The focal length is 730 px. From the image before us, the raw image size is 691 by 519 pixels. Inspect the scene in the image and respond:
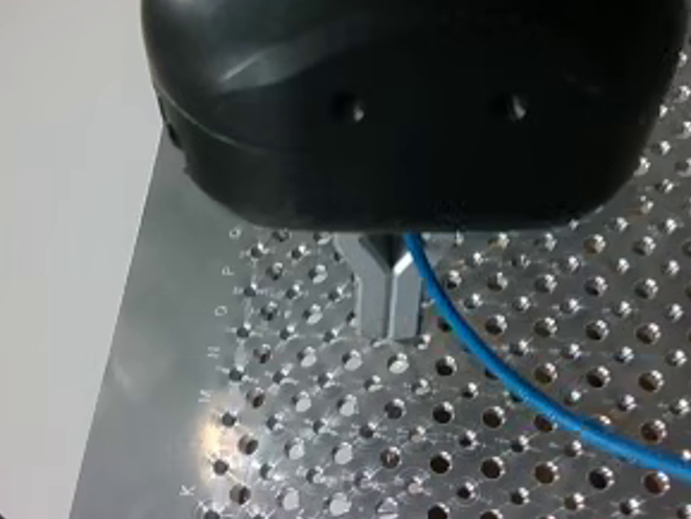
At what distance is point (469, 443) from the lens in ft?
0.980

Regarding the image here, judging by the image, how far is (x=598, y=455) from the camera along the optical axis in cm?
28.6

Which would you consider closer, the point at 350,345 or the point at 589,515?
the point at 589,515

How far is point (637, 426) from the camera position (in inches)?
11.38

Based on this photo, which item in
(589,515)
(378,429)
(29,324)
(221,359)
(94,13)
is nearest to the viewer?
(589,515)

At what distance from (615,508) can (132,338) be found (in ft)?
0.712

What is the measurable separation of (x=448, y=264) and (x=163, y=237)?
0.139m

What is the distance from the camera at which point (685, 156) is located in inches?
13.20

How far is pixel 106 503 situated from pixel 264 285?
0.116 metres

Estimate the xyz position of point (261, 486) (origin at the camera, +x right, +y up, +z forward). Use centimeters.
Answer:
(-3.5, -9.4, 29.8)

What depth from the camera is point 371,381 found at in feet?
1.030

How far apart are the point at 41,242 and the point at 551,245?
25.2 cm

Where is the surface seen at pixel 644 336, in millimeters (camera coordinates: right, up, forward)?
(126, -32, 309)

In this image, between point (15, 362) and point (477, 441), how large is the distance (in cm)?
21.7

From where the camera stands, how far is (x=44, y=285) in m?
0.360

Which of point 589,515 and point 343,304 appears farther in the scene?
point 343,304

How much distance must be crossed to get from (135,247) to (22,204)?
0.246ft

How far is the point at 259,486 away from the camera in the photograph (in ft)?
0.979

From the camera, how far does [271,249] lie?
1.141ft

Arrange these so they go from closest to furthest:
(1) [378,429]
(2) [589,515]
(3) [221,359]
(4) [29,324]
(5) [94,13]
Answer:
(2) [589,515]
(1) [378,429]
(3) [221,359]
(4) [29,324]
(5) [94,13]

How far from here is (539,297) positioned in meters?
0.319

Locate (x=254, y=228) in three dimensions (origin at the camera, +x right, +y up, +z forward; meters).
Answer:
(-0.044, 0.015, 0.354)

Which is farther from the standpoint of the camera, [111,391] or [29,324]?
[29,324]
